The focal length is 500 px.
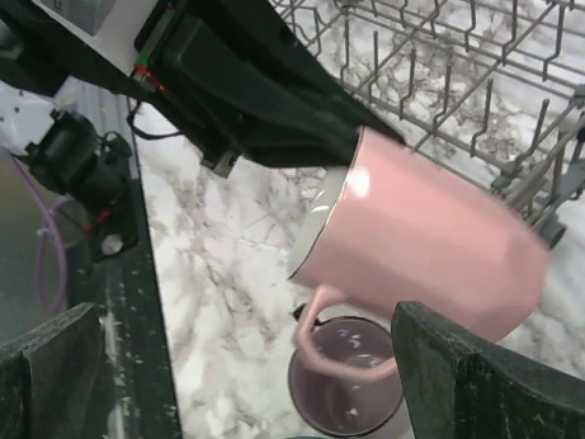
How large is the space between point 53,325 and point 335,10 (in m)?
0.66

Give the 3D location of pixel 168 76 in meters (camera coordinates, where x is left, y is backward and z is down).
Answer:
(0.054, -0.219, -0.062)

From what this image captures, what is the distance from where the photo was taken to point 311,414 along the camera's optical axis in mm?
371

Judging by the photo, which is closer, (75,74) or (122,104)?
(75,74)

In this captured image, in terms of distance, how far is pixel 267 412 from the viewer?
1.488 ft

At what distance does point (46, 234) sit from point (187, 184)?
22.7 centimetres

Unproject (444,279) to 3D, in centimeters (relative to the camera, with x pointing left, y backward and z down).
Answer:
(-6.7, -22.3, 2.7)

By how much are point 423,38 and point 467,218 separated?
45.2 centimetres

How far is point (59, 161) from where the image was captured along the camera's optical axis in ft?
1.83

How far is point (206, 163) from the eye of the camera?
284 mm

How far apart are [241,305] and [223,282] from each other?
0.04 m

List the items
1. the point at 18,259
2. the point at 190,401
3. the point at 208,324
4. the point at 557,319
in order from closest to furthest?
the point at 557,319, the point at 190,401, the point at 208,324, the point at 18,259

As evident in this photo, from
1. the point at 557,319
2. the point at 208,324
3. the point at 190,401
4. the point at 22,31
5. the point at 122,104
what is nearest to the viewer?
the point at 22,31

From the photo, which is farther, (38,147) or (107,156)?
(107,156)

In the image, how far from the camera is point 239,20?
22.0cm

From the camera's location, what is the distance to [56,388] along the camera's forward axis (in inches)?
4.32

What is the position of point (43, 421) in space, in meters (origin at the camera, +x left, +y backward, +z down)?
(0.054, -0.103, 0.044)

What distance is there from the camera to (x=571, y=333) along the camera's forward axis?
40.1cm

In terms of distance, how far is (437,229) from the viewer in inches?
8.74

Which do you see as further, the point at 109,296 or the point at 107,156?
the point at 107,156

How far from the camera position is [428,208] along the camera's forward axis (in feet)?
0.73

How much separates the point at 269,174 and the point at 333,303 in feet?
1.24

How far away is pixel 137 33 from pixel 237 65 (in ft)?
0.15
